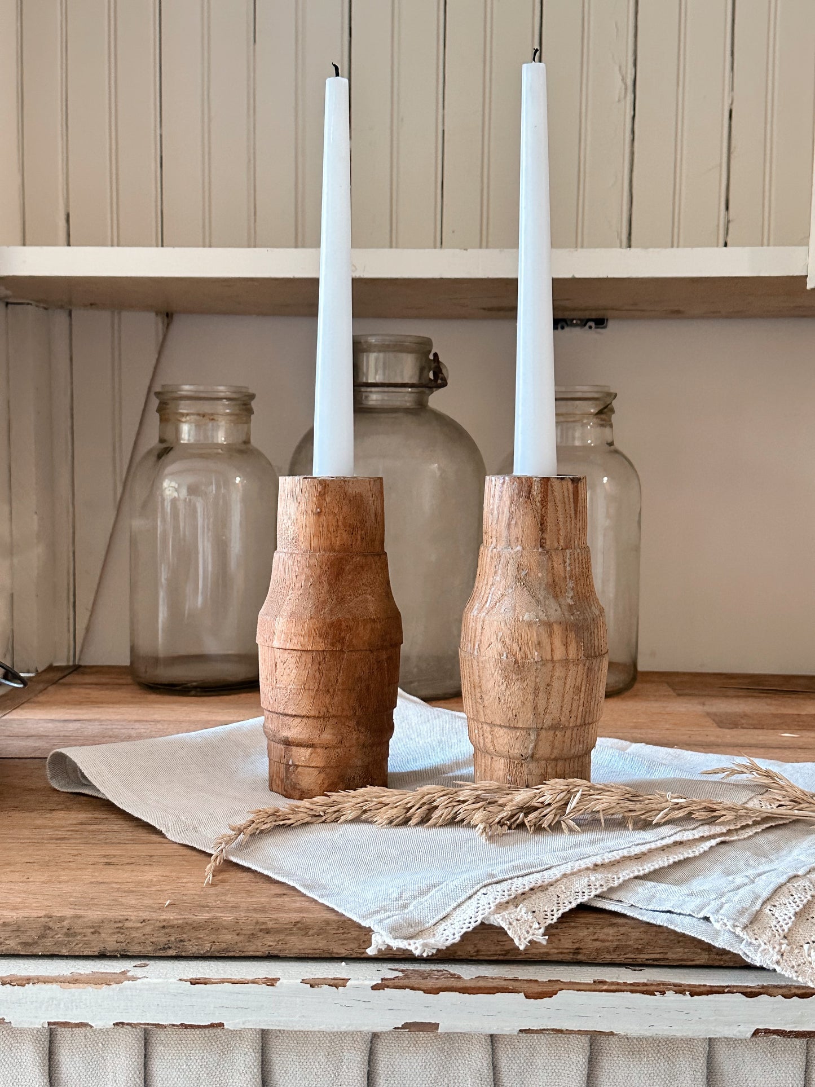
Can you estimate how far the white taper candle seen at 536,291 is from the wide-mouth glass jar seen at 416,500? 36.1cm.
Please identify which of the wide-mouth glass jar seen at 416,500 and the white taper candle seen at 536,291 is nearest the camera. The white taper candle.
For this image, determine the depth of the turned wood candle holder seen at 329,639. 80.8cm.
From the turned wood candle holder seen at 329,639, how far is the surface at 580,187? 57.9cm.
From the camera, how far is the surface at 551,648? 78.0cm.
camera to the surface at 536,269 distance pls 80.0cm.
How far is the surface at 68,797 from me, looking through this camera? 86.7cm.
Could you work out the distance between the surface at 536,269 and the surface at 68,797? 38.8cm.
